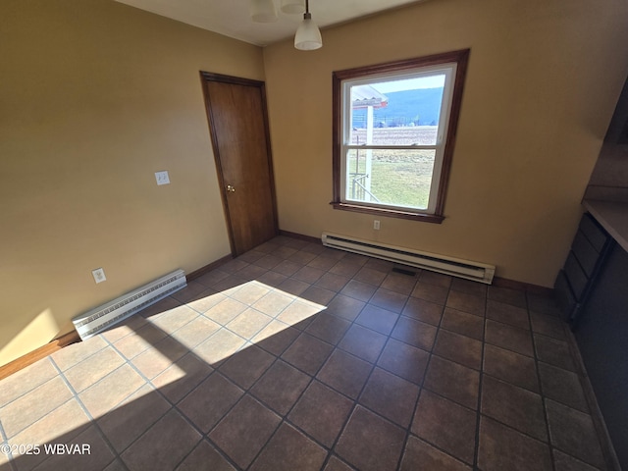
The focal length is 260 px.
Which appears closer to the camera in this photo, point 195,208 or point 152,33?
point 152,33

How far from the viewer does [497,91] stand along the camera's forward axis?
2051 millimetres

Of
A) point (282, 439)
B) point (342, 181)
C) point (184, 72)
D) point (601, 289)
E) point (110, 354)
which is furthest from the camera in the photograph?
point (342, 181)

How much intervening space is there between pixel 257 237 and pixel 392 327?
2192 mm

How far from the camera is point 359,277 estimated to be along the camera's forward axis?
274 centimetres

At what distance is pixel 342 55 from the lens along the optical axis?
2.59m

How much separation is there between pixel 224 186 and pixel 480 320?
9.20 ft

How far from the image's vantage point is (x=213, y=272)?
2982 millimetres

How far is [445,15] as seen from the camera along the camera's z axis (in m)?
2.07

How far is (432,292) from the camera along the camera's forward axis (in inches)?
95.9

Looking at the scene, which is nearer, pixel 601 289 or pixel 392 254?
pixel 601 289

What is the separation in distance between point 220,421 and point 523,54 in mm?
3147

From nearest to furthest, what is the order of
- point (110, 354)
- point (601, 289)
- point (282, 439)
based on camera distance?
point (282, 439) → point (601, 289) → point (110, 354)

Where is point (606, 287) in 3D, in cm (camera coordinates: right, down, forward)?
(170, 31, 152)

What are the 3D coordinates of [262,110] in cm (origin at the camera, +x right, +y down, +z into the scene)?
(-64, -155, 324)

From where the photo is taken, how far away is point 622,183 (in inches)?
72.9

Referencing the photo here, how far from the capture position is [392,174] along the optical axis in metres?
2.77

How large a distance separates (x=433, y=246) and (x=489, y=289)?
624mm

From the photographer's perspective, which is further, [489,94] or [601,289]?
[489,94]

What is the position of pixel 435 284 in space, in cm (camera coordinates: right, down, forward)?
(119, 48, 257)

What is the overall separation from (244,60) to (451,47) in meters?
2.07

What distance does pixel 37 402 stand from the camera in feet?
5.20

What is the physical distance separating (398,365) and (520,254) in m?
1.58
